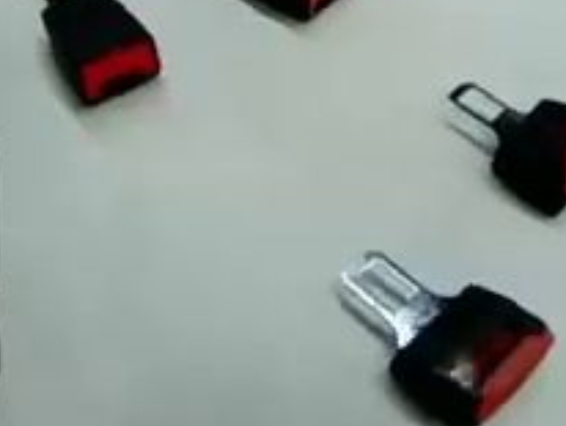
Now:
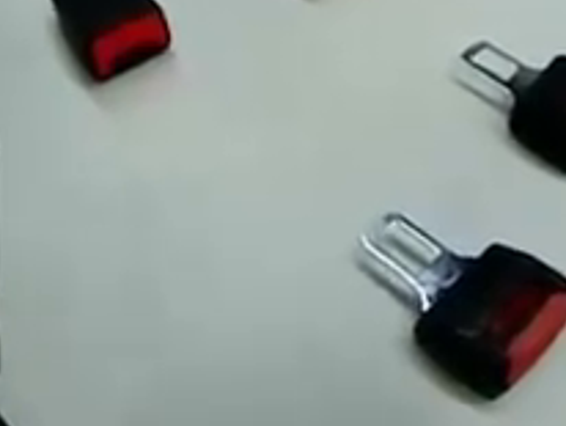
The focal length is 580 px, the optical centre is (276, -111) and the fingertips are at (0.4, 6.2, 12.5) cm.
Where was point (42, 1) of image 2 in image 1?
[34, 21]
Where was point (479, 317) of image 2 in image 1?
[454, 356]
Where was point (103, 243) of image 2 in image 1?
[90, 265]
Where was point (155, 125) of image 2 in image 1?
[144, 153]
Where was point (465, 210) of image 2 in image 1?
[445, 250]
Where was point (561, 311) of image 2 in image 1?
[534, 353]
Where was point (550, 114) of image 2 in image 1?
[534, 158]
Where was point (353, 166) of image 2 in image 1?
[336, 200]
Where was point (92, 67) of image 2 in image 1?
[81, 91]
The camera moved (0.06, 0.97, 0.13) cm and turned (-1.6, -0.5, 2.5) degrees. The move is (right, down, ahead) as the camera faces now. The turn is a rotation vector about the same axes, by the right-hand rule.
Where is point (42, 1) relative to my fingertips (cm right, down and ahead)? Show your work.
In image 1: (34, 21)
Lens distortion: too large to triangulate
Depth ≈ 34.3 cm
Right of the camera ≈ -14.9 cm
Down from the camera ≈ 7.1 cm
Offset = (right, down, depth) - fingertips = (-14.9, 7.1, 34.3) - (0.4, 6.2, 12.5) = (-15.3, 0.9, 21.8) cm
Between the fingers? no
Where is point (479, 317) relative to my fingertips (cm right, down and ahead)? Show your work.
In image 1: (454, 356)
Lens distortion: too large to triangulate
Depth ≈ 14.6 cm
Right of the camera ≈ 6.8 cm
Down from the camera ≈ 14.4 cm
Offset = (right, down, depth) - fingertips = (6.8, 14.4, 14.6) - (0.4, 6.2, 12.5) = (6.4, 8.2, 2.1) cm
Between the fingers? no
